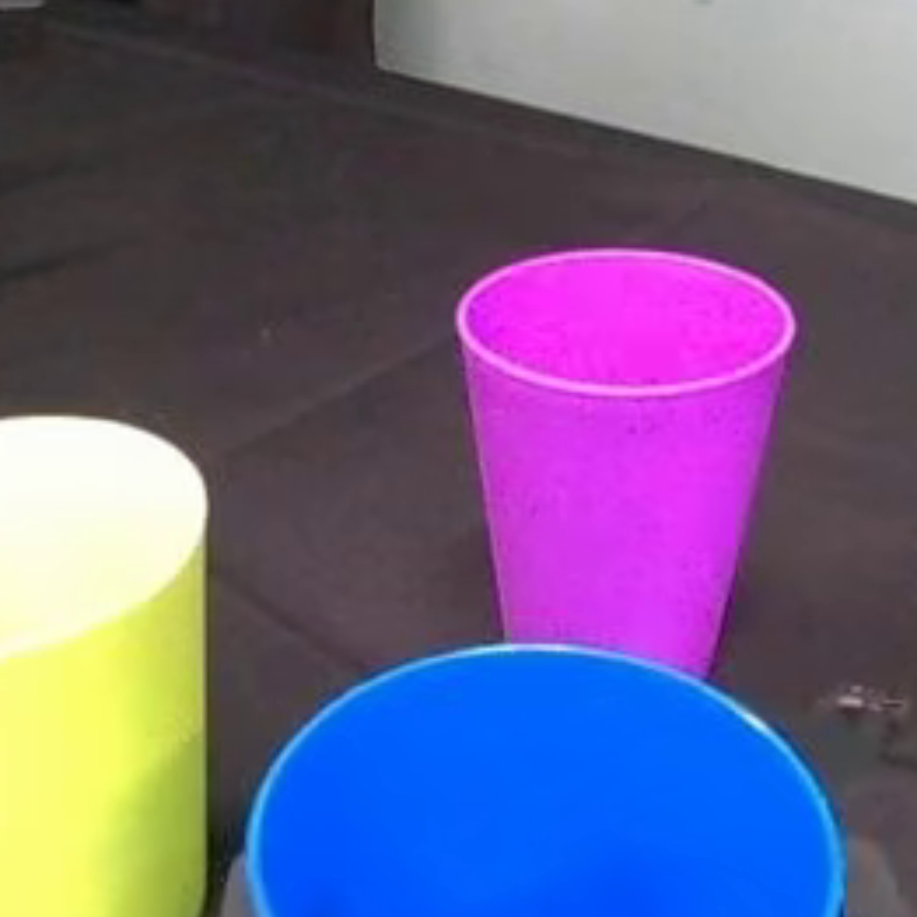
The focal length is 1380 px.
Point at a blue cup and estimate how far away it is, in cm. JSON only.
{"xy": [544, 869], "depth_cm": 18.1}
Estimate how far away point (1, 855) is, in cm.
19.9
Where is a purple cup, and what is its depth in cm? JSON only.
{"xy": [621, 414], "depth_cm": 23.6}
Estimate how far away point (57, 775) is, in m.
0.191
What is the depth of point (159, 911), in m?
0.223
